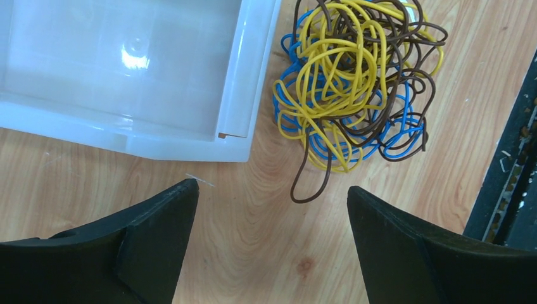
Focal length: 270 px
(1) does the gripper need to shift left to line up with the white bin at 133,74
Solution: yes
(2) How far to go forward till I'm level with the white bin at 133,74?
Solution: ~7.9 cm
